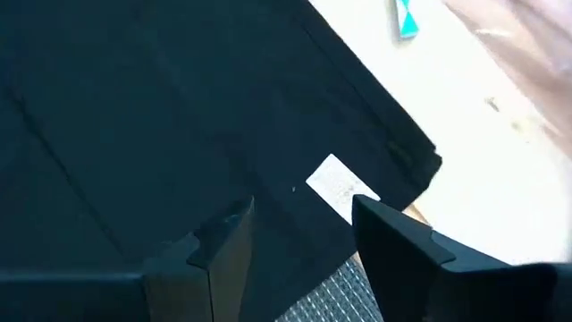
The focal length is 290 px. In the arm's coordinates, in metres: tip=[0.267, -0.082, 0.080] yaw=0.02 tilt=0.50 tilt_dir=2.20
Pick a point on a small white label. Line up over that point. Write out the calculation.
Small white label: at (339, 184)
Going straight down, the gripper lands at: (340, 195)
Error right in the image ≈ -0.001 m
Error up in the image ≈ 0.007 m
Image right, in the arm's axes = (cos(yaw), sin(yaw)) = (cos(0.02), sin(0.02)) = (1.000, 0.020)
Image up, in the arm's axes = (-sin(yaw), cos(yaw)) = (-0.020, 1.000)
Move = error right × image right + error up × image up = -0.001 × (1.000, 0.020) + 0.007 × (-0.020, 1.000) = (-0.001, 0.007) m
Goal = tip + move = (0.267, -0.082) + (-0.001, 0.007) = (0.266, -0.075) m
Distance to move = √((-0.001)² + 0.007²) = 0.007 m
Already lined up (within 0.02 m)? 0.007 < 0.02, so yes
